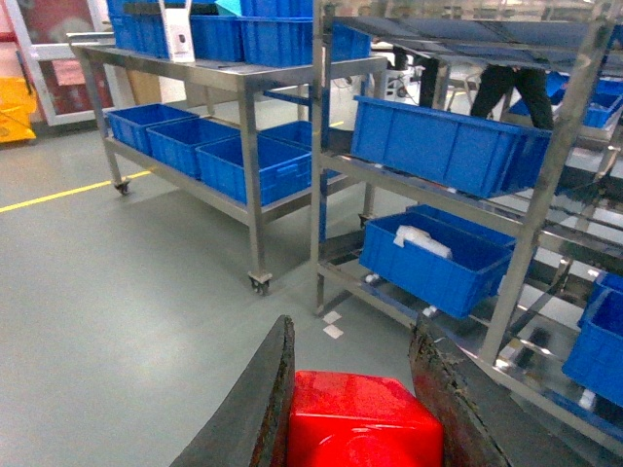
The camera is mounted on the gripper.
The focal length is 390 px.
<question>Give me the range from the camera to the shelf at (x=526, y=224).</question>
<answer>824 mm.</answer>
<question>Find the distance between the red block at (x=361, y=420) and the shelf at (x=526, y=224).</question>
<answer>It comes to 866 mm.</answer>
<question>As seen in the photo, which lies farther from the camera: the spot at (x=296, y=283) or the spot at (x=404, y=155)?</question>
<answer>The spot at (x=296, y=283), it's more distant.</answer>
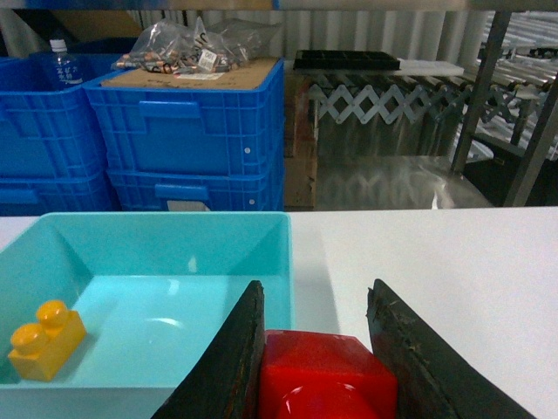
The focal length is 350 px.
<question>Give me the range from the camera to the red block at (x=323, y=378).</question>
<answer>73 mm.</answer>
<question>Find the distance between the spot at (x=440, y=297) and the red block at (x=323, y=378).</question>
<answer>It comes to 446 mm.</answer>
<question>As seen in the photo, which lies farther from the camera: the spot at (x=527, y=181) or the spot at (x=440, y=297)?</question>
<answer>The spot at (x=527, y=181), it's more distant.</answer>
